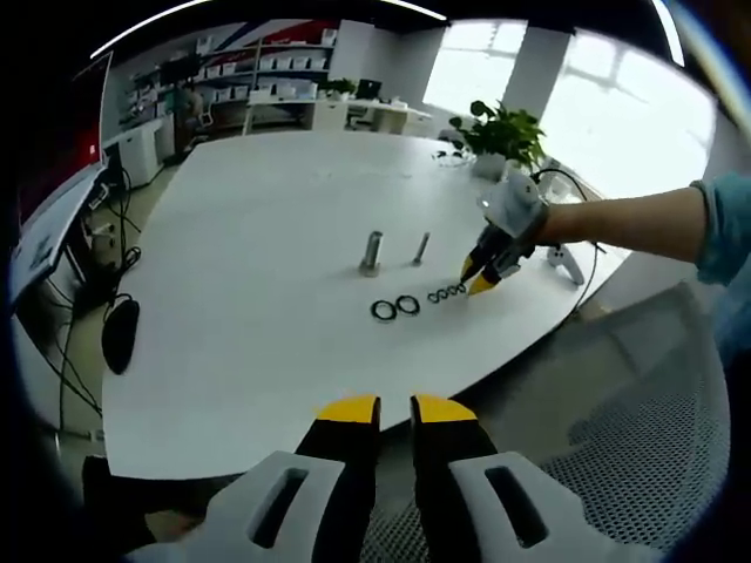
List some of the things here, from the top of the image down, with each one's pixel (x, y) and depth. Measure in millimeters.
black computer monitor: [367, 89]; 2989 mm
green potted plant: [339, 89]; 2600 mm
white desk: [322, 114]; 2428 mm
green potted plant: [498, 136]; 794 mm
white game controller: [560, 255]; 524 mm
small metal bolt: [369, 266]; 366 mm
white desk: [279, 277]; 331 mm

